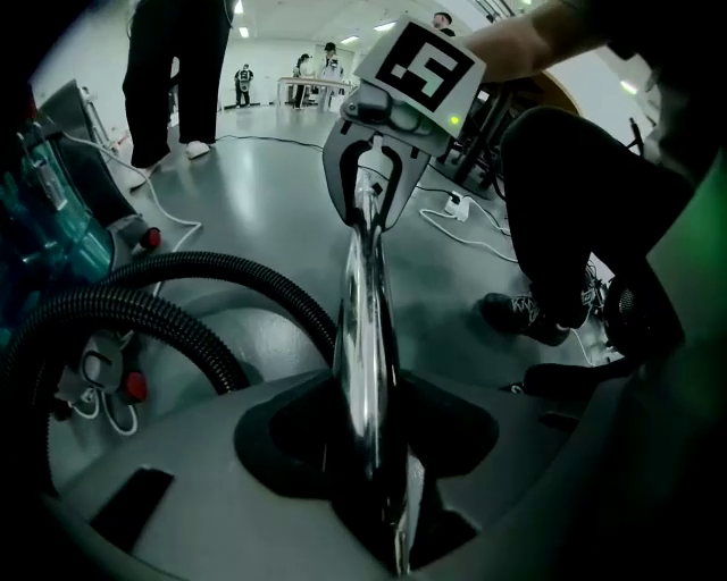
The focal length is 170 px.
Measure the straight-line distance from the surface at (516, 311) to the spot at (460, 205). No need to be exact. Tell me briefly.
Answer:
Roughly 473 millimeters.
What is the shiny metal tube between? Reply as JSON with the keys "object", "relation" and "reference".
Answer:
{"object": "shiny metal tube", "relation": "between", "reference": "gripper jaws"}
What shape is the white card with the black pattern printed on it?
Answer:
The white card is roughly square.
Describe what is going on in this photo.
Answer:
A wide-angle view shows a gripper around a shiny metal tube in a bright room with a smooth grey-green floor. Someone in dark trousers is crouching on the right, another person stands on the left, and more people are in the background. A ribbed black hose curves across the lower left, and white cables lie on the floor.
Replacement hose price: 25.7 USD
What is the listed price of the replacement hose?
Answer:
The replacement hose is listed at 25.7 USD.
